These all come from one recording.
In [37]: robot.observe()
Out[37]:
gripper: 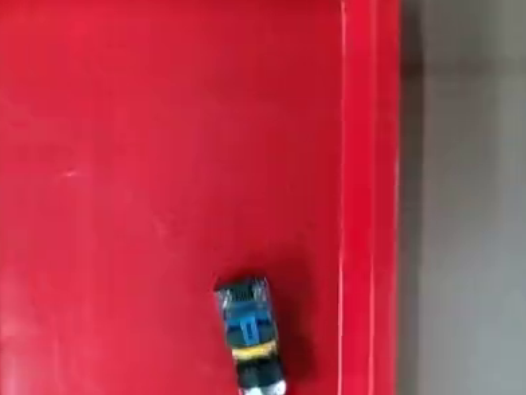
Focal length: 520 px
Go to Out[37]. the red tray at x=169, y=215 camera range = 30.6 cm
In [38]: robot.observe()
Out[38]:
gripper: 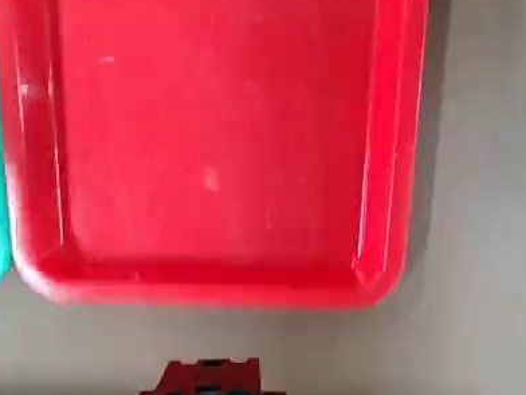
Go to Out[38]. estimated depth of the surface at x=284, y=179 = 36.1 cm
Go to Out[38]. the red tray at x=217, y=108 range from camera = 35.4 cm
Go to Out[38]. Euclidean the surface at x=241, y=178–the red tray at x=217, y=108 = 5.0 cm
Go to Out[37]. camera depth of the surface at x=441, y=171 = 31.5 cm
